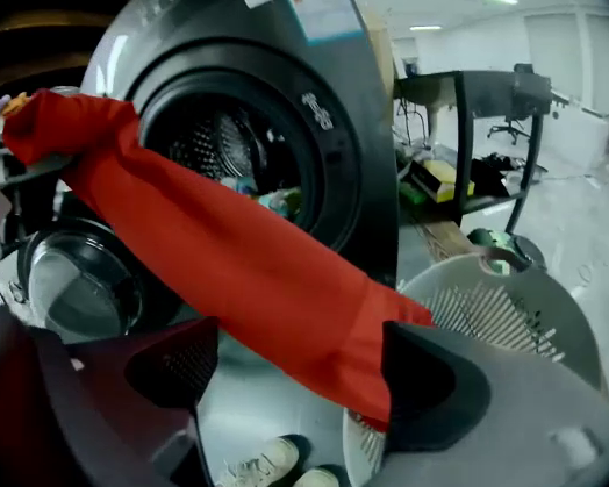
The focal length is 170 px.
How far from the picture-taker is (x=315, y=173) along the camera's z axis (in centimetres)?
24.3

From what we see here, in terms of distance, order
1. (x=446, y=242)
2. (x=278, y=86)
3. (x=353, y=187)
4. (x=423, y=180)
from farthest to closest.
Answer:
(x=423, y=180) > (x=446, y=242) > (x=353, y=187) > (x=278, y=86)

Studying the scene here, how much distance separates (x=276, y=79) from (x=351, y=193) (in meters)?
0.184

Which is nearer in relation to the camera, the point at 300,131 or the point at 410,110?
the point at 300,131

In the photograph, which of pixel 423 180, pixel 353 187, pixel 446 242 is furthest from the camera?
pixel 423 180

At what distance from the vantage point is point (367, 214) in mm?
274

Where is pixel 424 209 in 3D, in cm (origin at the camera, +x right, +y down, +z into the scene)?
(52.4, -14.1, 67.1)

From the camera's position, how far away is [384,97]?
6.29 inches

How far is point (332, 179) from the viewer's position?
244 mm

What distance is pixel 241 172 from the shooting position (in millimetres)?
714

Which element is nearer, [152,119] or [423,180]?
[152,119]

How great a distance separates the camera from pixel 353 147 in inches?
8.07

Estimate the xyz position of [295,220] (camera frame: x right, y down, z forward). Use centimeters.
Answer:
(-1.6, -4.3, 31.8)

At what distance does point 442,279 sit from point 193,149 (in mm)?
762

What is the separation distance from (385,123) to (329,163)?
90mm

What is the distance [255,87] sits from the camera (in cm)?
16.6

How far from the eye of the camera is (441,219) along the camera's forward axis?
23.86 inches

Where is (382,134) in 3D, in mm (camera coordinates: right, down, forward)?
(101, -138, 191)

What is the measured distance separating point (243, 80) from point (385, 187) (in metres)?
0.243

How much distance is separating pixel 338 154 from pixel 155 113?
0.997 ft

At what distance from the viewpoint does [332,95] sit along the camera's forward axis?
16.2cm

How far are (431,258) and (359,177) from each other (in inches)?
18.68
